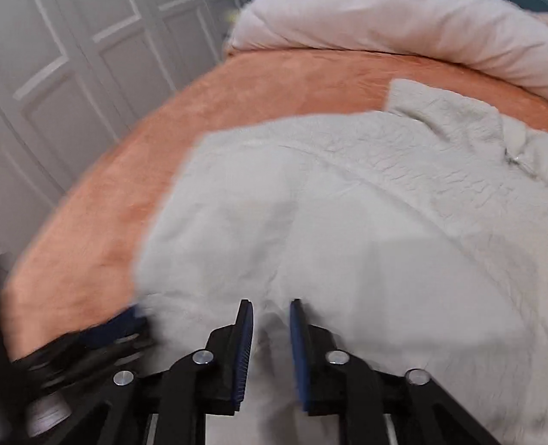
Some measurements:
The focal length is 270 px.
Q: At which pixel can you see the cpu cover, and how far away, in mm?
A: not visible
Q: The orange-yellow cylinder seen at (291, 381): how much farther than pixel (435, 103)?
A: not in frame
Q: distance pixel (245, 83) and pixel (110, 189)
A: roughly 312 mm
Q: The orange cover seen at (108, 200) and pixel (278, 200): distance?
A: roughly 266 mm
